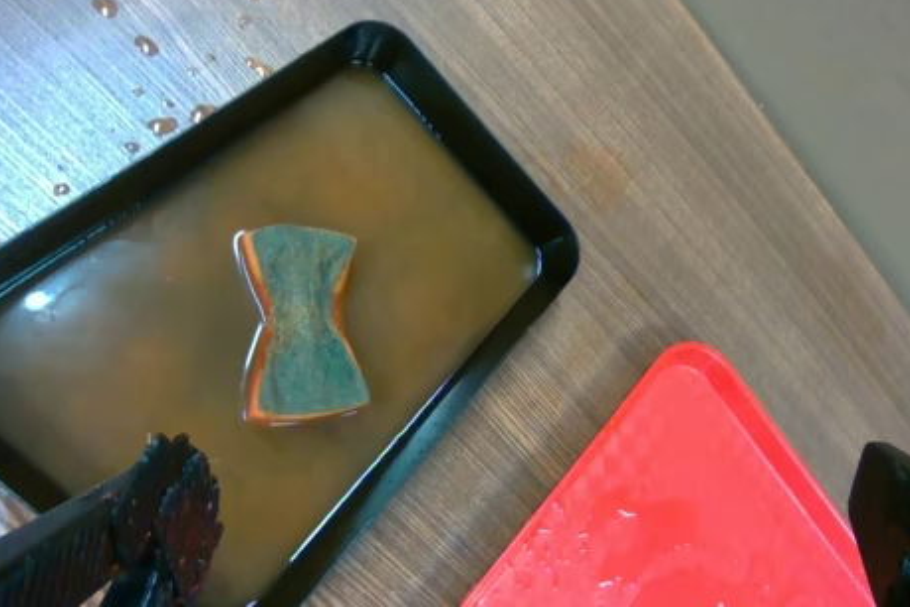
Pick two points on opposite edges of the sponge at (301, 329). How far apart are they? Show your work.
Real size ≈ 9.3 cm
Opposite edges: (295, 225), (307, 421)
Size in the image = √((307 − 295)² + (421 − 225)²) = 196 px
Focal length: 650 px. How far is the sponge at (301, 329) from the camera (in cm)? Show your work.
Depth = focal length × real size ÷ size in the image = 650 × 9.3 ÷ 196 = 30.8 cm
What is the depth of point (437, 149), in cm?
39.3
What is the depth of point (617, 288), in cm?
44.4
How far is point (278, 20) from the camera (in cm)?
36.9
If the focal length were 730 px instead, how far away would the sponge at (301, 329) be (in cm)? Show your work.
Depth = focal length × real size ÷ size in the image = 730 × 9.3 ÷ 196 = 34.6 cm
